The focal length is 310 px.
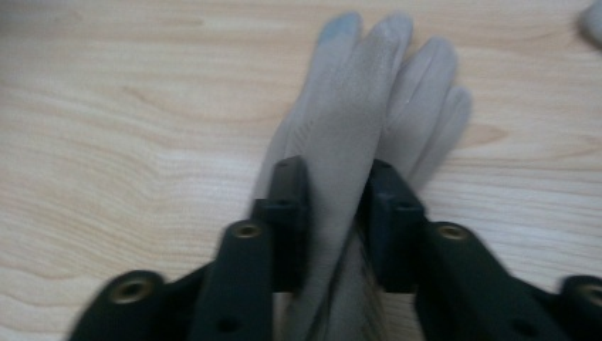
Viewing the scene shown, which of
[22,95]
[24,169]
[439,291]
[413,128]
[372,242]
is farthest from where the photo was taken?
[22,95]

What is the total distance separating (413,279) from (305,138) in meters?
0.070

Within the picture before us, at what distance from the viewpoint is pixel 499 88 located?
140mm

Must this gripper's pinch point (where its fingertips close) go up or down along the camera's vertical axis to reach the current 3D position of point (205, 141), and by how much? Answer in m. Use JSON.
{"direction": "up", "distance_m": 0.022}

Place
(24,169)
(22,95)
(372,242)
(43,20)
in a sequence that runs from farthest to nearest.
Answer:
(43,20) → (22,95) → (24,169) → (372,242)

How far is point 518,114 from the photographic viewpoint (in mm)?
132

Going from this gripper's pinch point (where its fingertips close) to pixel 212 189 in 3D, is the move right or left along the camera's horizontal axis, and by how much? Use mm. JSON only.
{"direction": "left", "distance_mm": 47}

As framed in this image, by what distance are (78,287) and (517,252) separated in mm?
163

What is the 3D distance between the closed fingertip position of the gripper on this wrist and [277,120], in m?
0.049

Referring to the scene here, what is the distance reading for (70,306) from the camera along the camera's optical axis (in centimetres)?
11.6

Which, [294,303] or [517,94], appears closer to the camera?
[294,303]

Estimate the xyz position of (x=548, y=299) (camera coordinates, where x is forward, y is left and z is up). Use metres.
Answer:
(0.061, -0.050, -0.026)

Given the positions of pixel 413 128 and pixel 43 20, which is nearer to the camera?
pixel 413 128

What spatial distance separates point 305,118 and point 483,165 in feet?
0.246

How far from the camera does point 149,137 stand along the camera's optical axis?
0.150 meters

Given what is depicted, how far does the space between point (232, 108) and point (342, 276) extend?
9.9 centimetres

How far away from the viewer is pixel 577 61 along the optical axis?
142 millimetres

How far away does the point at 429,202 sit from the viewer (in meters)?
0.119

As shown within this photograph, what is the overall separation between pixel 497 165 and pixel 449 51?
61mm

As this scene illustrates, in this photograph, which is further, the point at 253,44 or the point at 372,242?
the point at 253,44

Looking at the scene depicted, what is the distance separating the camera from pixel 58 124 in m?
0.162

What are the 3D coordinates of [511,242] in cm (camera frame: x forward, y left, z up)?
(10.8, -7.5, -2.5)

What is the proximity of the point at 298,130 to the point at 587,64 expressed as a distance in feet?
0.446

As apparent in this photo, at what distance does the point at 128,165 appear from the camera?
14.4cm

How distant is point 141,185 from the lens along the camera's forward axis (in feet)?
0.451

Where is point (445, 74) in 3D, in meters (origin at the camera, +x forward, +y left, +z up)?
(0.137, -0.065, 0.043)

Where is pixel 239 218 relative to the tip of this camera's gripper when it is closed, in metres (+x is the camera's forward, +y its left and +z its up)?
(0.012, 0.033, -0.011)
